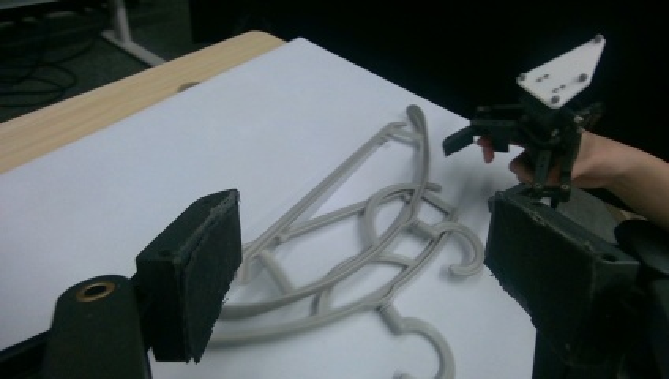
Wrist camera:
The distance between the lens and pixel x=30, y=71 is 1484 millimeters.
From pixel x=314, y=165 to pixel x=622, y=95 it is 725 millimeters.
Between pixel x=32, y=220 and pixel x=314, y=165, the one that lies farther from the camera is pixel x=314, y=165.
